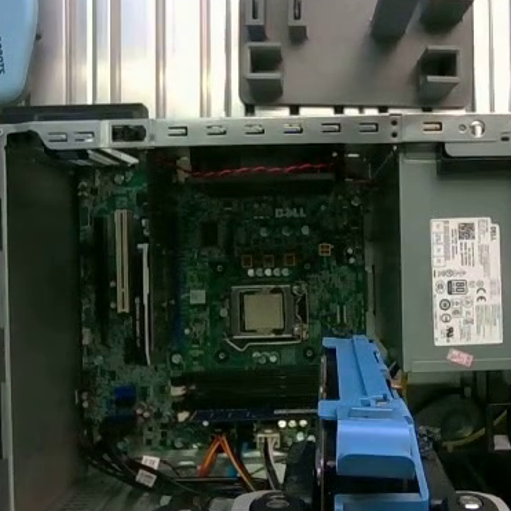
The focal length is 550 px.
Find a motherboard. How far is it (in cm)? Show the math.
Position in the image: (218, 277)
Edge pixels: (82, 304), (367, 296)
Span in pixels = √((367 - 82)² + (304 - 296)²) = 285 px
Real span ≈ 24.4 cm
Depth = focal length · real span / span in pixels = 550 · 24.4 / 285 = 47.1 cm
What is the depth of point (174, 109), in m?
0.48
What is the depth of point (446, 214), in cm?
33.3
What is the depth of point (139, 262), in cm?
39.8
